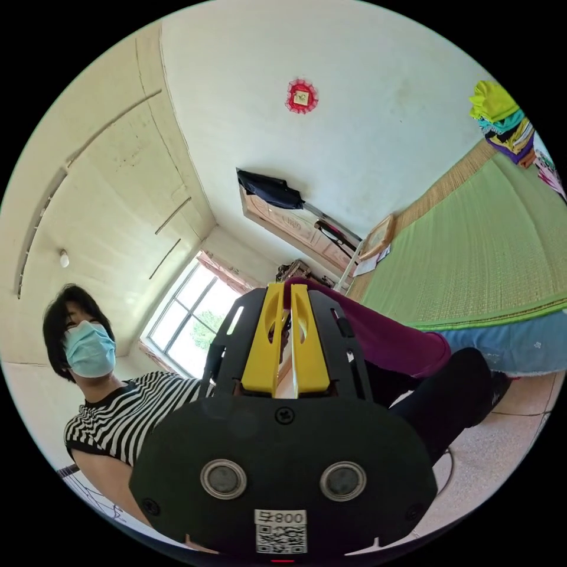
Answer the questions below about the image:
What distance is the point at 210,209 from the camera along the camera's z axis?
11.459 feet

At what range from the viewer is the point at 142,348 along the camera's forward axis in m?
3.093

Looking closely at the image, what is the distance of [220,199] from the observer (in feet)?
9.451

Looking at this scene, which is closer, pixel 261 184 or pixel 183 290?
pixel 261 184

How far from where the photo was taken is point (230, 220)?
348.8cm

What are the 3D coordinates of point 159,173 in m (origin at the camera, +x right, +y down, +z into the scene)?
(-2.013, -1.796, 1.777)

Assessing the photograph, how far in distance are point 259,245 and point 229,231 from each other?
3.455ft

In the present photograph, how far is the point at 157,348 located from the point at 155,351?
0.204 metres

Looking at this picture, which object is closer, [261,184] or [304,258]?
[261,184]

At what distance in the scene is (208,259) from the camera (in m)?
3.842

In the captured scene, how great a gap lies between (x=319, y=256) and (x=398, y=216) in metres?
1.716

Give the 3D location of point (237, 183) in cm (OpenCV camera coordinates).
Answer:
(-76.1, -158.6, 218.9)

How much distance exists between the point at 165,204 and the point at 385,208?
3.361 metres

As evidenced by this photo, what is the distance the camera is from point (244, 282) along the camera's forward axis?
12.324 feet

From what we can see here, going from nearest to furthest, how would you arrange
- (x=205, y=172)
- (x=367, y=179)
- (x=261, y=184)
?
(x=367, y=179) < (x=261, y=184) < (x=205, y=172)

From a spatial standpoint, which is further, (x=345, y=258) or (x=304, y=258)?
(x=304, y=258)

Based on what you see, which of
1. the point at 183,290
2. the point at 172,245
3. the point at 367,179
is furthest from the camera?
the point at 183,290

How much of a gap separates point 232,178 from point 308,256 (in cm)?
182.3

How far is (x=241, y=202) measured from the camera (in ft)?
8.600

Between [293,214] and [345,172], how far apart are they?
1.065 m

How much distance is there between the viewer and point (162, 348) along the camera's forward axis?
142.06 inches

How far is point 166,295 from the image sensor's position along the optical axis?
3.610m

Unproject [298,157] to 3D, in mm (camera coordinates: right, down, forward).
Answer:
(117, -1259, 1321)
